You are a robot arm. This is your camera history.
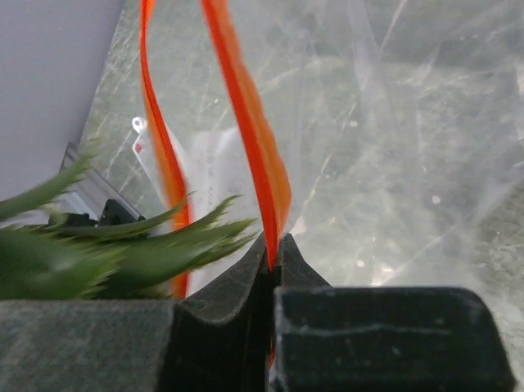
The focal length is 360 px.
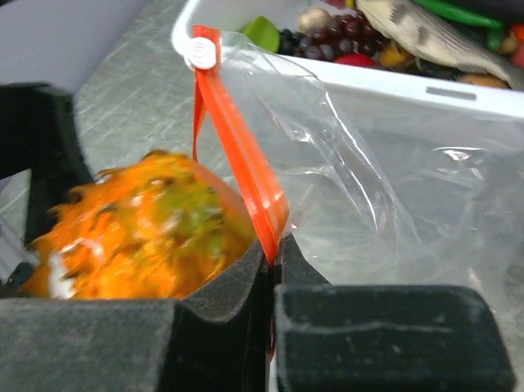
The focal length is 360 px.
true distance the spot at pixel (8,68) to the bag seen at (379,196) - 627 millimetres.
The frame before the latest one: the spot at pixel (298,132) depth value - 398 millimetres.
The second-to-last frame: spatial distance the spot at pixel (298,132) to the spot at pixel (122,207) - 340 millimetres.
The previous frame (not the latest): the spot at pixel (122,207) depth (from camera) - 591 millimetres.
